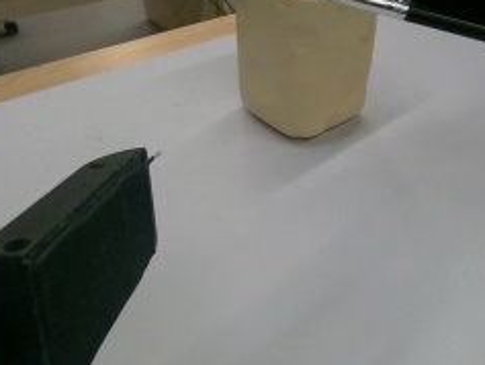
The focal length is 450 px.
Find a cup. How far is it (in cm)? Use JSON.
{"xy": [310, 48], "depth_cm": 28.2}
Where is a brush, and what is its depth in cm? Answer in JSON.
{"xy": [406, 7], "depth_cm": 17.7}
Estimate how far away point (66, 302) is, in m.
0.063
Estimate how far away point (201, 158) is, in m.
0.311
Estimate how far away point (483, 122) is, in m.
0.368
